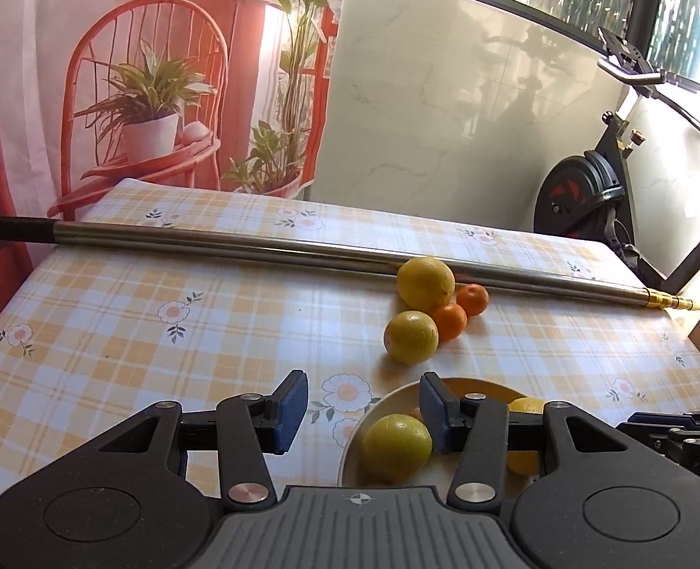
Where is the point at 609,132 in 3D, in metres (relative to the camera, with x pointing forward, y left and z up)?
(1.047, -0.904, 0.539)

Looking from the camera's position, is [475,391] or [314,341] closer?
[475,391]

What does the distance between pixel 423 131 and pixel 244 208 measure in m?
1.106

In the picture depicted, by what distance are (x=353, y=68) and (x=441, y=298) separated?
1.190 metres

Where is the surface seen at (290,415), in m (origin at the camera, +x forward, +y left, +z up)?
(0.112, 0.018, -0.040)

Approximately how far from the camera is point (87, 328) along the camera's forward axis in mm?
296

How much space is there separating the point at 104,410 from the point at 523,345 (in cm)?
40.0

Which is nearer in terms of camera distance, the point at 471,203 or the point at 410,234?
the point at 410,234

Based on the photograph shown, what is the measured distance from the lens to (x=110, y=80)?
507mm

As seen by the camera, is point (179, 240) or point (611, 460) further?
point (179, 240)

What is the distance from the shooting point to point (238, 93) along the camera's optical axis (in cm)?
82.6

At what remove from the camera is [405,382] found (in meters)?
0.319

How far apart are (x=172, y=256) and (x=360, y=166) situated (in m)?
1.182

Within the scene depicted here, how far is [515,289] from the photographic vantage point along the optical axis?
45.4 cm

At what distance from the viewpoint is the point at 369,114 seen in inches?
53.37

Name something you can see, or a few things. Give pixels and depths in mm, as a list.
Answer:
- yellow-green fruit (411, 337): 314 mm
- large yellow citrus (425, 283): 370 mm
- checked tablecloth (162, 352): 298 mm
- metal pole (265, 248): 409 mm
- green fruit (396, 447): 218 mm
- cream plate (353, 458): 228 mm

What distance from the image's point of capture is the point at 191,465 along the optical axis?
22.5cm

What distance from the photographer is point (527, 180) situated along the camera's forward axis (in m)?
1.547
